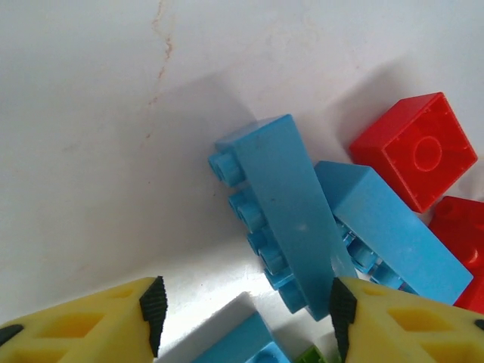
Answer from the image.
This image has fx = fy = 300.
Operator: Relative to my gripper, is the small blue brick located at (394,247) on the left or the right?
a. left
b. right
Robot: b
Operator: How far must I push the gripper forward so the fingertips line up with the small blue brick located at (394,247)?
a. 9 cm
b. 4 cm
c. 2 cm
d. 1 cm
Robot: d
